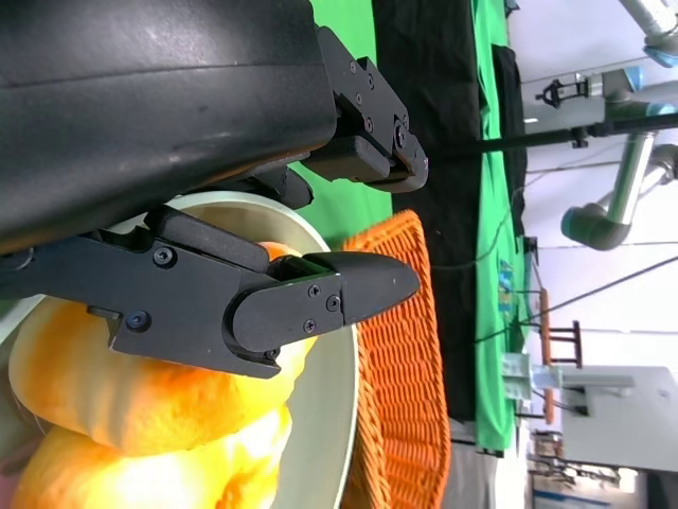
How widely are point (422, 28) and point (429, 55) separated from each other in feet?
0.171

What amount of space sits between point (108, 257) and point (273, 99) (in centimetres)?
4.4

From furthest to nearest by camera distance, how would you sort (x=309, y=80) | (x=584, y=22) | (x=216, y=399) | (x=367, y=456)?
(x=584, y=22)
(x=367, y=456)
(x=216, y=399)
(x=309, y=80)

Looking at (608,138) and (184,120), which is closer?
(184,120)

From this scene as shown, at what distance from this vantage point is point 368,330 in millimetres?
441

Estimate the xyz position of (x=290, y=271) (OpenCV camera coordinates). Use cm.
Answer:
(-1.5, 0.5, 11.9)

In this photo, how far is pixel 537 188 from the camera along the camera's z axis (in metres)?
1.719

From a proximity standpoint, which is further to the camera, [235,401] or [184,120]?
[235,401]

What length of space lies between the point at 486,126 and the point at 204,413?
83.2 cm

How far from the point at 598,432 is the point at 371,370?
1.056 metres

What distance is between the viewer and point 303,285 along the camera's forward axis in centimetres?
10.9

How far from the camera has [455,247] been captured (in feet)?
2.853

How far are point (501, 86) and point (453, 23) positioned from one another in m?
0.325

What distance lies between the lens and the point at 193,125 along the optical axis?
0.232 feet

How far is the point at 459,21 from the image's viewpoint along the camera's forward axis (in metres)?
0.766

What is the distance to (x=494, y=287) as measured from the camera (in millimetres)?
888

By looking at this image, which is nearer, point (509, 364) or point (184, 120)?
point (184, 120)

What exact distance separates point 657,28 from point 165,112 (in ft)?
5.179

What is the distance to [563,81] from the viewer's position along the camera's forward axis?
1.215 m

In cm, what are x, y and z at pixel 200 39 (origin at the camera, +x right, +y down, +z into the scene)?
(-2.5, -3.7, 7.1)

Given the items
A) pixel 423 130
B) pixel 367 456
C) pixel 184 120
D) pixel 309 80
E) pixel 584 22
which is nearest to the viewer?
pixel 184 120

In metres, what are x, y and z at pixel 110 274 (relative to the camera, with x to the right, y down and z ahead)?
(-0.045, 0.004, 0.080)

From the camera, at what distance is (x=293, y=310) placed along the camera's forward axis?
4.26 inches
